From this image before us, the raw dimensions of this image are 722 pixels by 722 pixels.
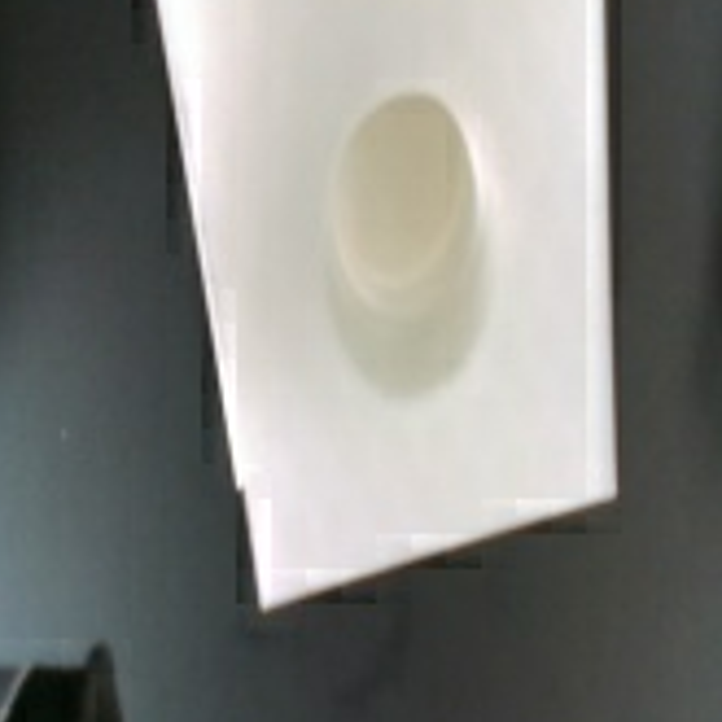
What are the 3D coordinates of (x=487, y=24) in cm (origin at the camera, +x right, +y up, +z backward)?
(1.7, 2.5, -9.0)

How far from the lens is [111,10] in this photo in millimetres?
150

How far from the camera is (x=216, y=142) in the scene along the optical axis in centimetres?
9.3

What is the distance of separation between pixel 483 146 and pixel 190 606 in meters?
0.120

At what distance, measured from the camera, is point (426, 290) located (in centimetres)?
11.5

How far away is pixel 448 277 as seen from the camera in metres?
0.113

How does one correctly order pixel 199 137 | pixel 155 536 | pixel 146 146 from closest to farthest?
pixel 199 137
pixel 146 146
pixel 155 536

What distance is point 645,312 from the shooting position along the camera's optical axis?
16.9 centimetres

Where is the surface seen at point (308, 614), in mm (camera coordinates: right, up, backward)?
(-14, -38, -184)

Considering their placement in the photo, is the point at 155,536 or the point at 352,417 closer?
the point at 352,417

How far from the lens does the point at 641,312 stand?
16.9 cm

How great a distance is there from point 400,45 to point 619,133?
0.293ft

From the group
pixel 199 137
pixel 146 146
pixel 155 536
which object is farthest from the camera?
pixel 155 536

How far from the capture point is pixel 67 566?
0.178 meters

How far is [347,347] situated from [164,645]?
106 millimetres

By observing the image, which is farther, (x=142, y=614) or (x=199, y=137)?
(x=142, y=614)

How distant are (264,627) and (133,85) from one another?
0.275ft

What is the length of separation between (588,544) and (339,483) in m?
0.104

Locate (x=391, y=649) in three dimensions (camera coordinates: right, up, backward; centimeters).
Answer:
(0.8, -4.4, -18.8)

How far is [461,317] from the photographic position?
4.16 inches

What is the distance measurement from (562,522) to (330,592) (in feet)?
0.204

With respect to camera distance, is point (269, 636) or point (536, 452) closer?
point (536, 452)

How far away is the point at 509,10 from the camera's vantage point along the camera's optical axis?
89 millimetres
